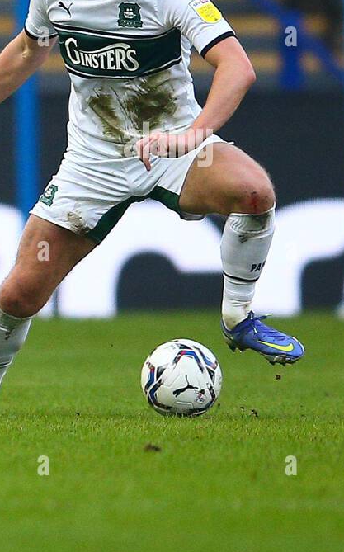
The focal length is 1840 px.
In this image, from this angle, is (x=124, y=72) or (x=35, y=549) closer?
(x=35, y=549)

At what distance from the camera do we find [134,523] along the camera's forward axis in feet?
14.2

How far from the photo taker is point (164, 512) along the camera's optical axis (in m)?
4.46

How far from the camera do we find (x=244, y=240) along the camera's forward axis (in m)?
6.20

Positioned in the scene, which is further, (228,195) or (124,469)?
(228,195)

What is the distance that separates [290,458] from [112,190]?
1.31m

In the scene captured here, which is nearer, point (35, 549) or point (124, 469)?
point (35, 549)

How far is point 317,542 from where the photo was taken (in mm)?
4173

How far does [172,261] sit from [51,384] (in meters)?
3.84

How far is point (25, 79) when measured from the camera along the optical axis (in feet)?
20.4

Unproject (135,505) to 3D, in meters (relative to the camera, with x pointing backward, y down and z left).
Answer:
(-4.54, 0.56, 0.09)

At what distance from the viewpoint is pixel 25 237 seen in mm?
6063

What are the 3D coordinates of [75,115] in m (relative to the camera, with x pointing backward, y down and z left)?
(-6.28, -0.55, 0.33)

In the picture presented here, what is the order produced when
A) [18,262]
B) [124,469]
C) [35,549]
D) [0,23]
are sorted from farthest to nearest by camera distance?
1. [0,23]
2. [18,262]
3. [124,469]
4. [35,549]

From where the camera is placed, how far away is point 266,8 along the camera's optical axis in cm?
1347

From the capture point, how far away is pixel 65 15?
6.01m

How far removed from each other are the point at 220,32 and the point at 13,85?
29.3 inches

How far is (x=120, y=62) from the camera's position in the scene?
6.04m

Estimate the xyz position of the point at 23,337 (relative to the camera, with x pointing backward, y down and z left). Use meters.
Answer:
(-6.01, 0.20, 0.48)

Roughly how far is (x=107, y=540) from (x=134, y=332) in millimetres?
5571

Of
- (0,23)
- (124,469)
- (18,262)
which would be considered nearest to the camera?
(124,469)

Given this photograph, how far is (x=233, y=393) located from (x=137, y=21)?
5.74 ft

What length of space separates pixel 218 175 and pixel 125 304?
5.19 m
